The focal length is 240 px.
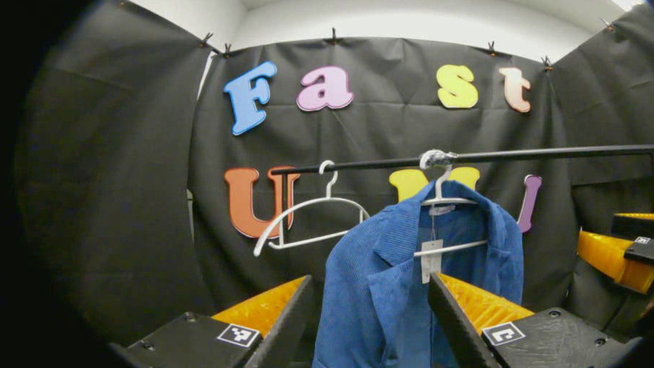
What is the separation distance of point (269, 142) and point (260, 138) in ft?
0.142

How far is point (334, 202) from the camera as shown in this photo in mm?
756

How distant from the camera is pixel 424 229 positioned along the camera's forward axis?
12.82 inches

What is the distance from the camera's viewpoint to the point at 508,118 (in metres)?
0.645

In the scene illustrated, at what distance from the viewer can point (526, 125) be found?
2.079 feet

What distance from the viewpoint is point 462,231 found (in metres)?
0.325

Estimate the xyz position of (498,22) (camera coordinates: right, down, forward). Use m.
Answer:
(1.247, -1.475, 0.985)

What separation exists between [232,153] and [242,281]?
552 mm

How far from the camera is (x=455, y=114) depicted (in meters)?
0.704

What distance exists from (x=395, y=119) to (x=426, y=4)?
58.30 inches

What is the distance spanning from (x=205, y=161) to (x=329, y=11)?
5.365 ft

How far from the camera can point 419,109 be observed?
731 mm

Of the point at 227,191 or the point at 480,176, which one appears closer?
the point at 480,176

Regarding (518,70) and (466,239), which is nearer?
(466,239)

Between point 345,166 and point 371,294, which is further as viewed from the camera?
point 345,166

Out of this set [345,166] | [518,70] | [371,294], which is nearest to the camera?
[371,294]

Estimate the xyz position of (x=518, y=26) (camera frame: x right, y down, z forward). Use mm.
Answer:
(1451, -1486, 929)

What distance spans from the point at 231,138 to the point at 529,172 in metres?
1.196

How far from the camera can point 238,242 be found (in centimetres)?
80.2

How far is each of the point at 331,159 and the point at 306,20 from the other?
1.549m

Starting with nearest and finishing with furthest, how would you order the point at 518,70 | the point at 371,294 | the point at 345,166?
the point at 371,294, the point at 345,166, the point at 518,70

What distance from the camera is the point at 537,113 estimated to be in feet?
2.025

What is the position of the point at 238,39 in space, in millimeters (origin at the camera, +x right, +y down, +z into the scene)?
(-884, -1426, 1587)
